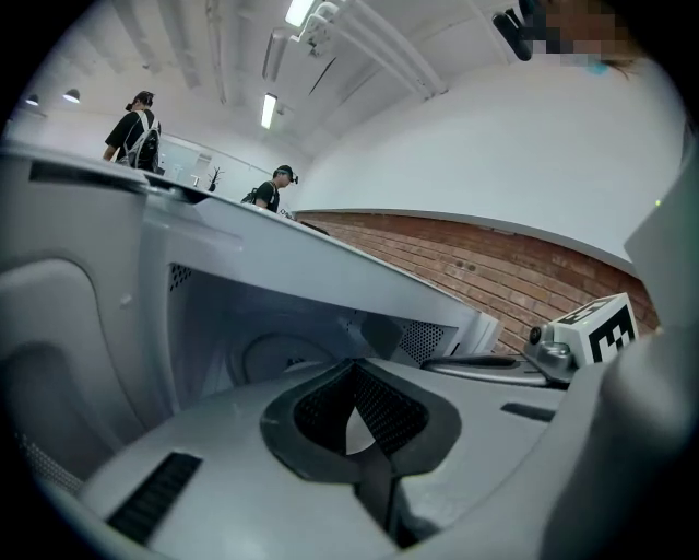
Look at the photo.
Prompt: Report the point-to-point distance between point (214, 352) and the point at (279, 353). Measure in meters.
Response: 0.10

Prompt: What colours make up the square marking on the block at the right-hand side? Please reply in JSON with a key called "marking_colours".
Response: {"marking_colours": ["black", "white"]}

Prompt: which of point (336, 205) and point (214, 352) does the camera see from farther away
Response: point (336, 205)

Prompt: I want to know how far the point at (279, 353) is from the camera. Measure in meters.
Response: 0.26

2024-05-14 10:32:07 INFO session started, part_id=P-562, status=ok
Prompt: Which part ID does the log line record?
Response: The log line records part ID P-562.

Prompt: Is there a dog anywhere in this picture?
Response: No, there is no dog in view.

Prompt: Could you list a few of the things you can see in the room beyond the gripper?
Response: Two people, ceiling lights, pipes, a wall

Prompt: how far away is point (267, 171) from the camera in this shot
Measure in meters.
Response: 3.31

